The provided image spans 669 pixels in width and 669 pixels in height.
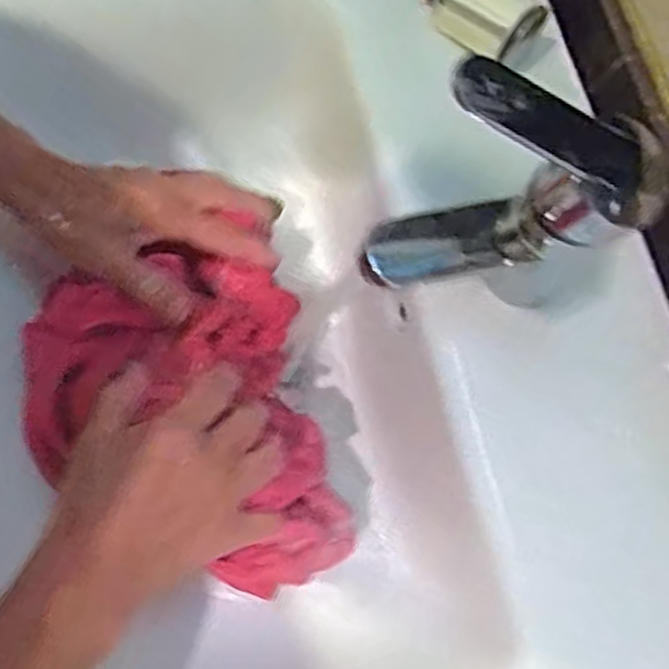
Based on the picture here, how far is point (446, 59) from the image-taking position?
464 millimetres

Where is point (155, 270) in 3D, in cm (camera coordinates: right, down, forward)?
(-9.8, -3.4, 37.2)

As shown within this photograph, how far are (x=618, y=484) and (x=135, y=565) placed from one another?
0.262 m

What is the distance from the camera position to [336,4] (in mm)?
478

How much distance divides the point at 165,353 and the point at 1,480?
122 millimetres

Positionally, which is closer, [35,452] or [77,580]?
[77,580]

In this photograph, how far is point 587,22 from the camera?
46.2 cm

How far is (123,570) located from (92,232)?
0.174 meters

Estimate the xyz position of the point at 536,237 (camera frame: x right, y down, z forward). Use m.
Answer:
(0.090, -0.043, 0.349)

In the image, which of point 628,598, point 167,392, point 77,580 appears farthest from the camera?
point 628,598

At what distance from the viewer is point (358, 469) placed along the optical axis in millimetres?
486

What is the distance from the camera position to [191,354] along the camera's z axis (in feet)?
1.194

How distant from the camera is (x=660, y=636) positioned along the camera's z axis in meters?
0.385

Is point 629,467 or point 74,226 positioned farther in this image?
point 629,467

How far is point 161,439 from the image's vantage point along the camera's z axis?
32.0 centimetres

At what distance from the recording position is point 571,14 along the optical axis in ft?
1.527

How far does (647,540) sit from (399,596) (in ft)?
0.451

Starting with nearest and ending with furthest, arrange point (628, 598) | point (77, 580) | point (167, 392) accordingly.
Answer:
point (77, 580) < point (167, 392) < point (628, 598)

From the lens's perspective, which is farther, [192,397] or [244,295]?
[244,295]

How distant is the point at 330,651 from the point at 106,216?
0.271m

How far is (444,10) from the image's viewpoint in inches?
17.78

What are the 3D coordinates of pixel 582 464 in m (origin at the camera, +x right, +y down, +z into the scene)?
(0.132, 0.073, 0.412)

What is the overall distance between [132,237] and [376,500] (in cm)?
23.9
